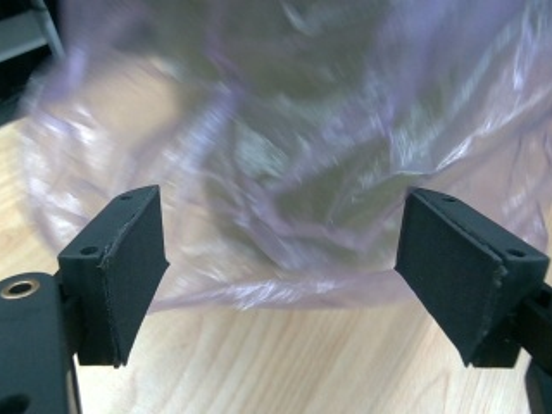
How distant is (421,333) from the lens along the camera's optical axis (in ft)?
0.703

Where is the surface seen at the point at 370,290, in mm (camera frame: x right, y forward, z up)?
(57, 234, -51)

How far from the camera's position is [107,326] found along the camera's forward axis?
0.070m

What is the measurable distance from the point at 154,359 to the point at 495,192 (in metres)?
0.245

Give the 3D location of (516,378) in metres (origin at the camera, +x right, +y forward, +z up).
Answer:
(0.122, 0.197, -0.087)

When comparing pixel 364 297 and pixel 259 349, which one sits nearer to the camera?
pixel 259 349

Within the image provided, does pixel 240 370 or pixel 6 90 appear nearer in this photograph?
pixel 240 370

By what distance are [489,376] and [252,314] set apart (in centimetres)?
12.8

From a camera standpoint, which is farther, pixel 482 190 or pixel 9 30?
pixel 9 30

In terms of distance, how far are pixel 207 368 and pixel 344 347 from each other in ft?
0.247

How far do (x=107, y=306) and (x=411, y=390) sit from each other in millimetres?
175

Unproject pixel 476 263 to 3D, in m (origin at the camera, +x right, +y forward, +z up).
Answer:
(0.040, 0.076, -0.011)

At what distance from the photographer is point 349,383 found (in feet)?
0.638

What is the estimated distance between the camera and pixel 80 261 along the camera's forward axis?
0.213 ft

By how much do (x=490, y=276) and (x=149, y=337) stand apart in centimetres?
19.2

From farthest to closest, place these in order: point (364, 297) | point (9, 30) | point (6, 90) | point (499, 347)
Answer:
point (6, 90)
point (9, 30)
point (364, 297)
point (499, 347)

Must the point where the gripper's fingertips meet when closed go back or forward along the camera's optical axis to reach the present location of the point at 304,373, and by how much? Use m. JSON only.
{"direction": "forward", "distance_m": 0.087}

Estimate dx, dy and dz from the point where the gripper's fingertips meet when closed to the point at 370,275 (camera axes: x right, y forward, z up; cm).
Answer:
(5.5, 12.2, -4.0)

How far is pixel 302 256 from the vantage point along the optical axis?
8.93 inches

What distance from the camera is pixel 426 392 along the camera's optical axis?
19.1 centimetres

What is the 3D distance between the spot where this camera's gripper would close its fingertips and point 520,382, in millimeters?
170

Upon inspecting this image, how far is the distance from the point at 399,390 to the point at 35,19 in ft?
6.974

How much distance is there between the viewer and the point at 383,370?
0.200 m

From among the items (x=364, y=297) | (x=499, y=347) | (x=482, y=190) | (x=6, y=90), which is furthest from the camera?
(x=6, y=90)

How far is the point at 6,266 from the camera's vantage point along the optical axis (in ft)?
0.825

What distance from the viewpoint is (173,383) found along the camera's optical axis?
194 millimetres

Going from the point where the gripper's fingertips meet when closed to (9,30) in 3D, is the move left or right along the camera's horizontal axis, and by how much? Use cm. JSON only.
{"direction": "left", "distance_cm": 119.9}
